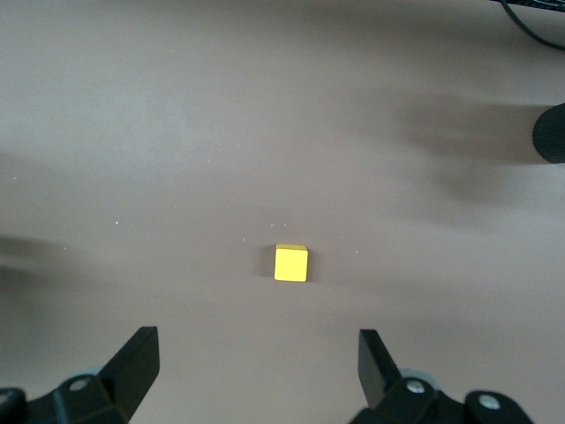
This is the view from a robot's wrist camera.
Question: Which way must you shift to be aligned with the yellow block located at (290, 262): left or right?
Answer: right

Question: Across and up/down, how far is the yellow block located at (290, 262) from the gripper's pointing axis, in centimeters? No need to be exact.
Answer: right by 2cm, then down by 6cm

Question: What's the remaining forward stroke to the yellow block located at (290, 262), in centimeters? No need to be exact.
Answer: 37cm

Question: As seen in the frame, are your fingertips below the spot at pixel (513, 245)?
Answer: yes

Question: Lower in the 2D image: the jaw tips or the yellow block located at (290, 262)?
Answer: the jaw tips

